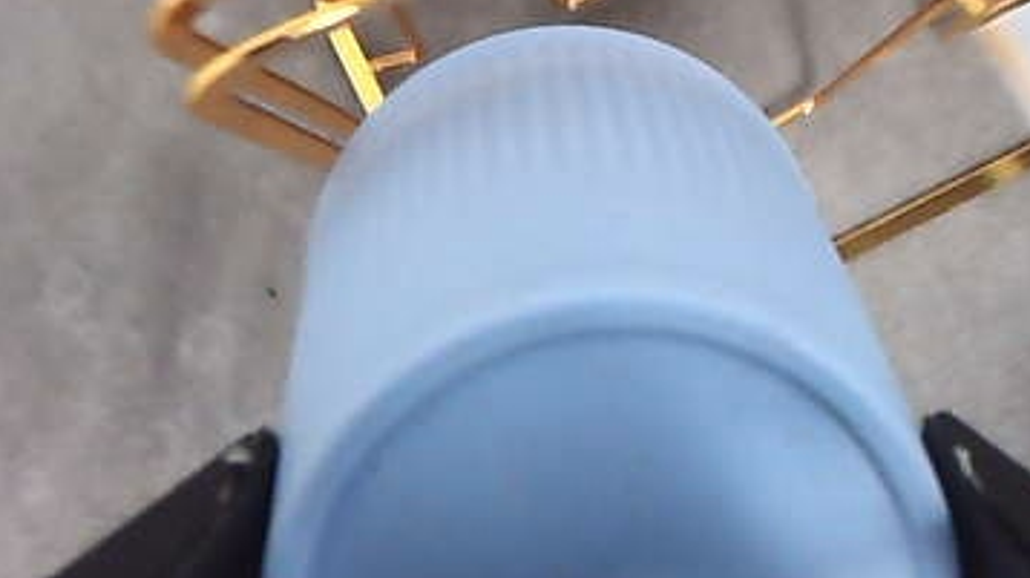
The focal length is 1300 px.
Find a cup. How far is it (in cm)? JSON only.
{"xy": [614, 553], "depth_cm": 10.5}
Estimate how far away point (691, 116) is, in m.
0.142
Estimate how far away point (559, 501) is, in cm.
10.4
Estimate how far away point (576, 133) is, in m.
0.130
